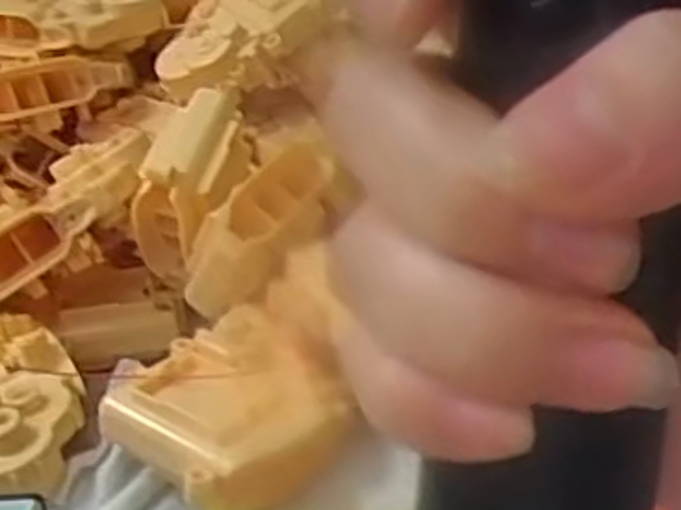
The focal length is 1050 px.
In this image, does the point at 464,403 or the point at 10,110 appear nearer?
the point at 464,403

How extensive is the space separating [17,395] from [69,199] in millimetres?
84

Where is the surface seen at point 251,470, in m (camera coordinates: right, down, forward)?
(-0.030, 0.073, 0.358)

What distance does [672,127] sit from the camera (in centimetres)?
11.9

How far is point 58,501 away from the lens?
15.25 inches

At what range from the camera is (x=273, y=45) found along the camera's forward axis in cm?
51.5

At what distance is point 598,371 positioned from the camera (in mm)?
132

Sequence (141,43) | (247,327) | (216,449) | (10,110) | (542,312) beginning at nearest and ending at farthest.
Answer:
(542,312) < (216,449) < (247,327) < (10,110) < (141,43)

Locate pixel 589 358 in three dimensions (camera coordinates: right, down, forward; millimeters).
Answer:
(31, 13, 132)

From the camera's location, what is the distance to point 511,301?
0.131 m

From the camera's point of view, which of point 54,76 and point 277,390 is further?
point 54,76

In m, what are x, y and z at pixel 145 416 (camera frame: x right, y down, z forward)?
(-0.068, 0.056, 0.370)

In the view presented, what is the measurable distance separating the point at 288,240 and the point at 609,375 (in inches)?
11.11

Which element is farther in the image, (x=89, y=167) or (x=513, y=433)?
(x=89, y=167)

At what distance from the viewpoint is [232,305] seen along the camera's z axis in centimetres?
43.4

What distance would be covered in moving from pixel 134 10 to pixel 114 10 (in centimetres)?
1.1

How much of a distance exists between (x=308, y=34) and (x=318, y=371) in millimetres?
200

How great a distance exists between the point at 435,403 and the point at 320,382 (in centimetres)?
25.6

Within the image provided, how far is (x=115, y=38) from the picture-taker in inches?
20.83

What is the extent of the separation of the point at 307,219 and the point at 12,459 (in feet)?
0.458

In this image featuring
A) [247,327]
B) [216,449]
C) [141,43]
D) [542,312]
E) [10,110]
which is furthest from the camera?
[141,43]

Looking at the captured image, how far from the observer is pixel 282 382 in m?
0.389

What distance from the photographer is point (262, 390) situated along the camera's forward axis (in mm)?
385
